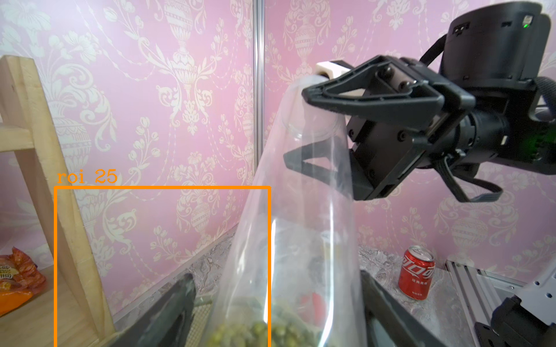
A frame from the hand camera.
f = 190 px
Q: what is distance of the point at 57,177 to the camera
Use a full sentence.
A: Measured from the camera, the point at 57,177 is 169 mm away.
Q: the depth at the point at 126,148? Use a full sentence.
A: The point at 126,148 sits 456 mm from the camera.
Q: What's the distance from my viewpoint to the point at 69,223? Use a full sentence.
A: Looking through the camera, the point at 69,223 is about 180 mm away.
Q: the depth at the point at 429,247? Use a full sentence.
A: The point at 429,247 has a depth from the camera of 652 mm.
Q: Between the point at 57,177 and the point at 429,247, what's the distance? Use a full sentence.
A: The vector from the point at 57,177 to the point at 429,247 has a length of 884 mm.
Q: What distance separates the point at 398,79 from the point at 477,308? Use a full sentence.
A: The straight-line distance between the point at 398,79 and the point at 477,308 is 661 mm.
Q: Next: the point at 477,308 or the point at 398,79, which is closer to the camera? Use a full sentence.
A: Comparing the point at 477,308 and the point at 398,79, the smaller distance from the camera belongs to the point at 398,79.
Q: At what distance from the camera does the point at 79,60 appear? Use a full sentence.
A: The estimated depth of the point at 79,60 from the camera is 370 mm.
